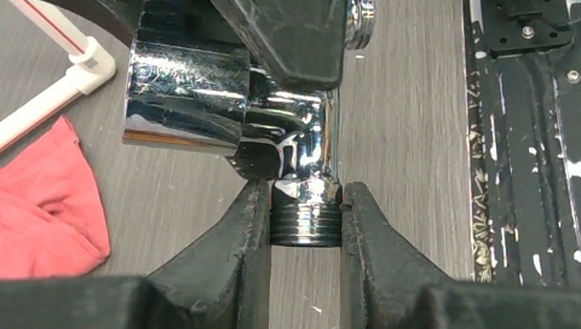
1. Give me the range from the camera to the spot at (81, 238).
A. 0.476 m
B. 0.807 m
A
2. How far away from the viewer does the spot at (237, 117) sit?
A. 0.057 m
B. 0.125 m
B
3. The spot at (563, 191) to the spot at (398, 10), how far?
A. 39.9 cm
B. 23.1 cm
B
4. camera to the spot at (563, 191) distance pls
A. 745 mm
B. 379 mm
B
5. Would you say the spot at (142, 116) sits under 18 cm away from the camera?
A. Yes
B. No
A
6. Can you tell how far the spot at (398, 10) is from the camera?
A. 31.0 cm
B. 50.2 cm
B
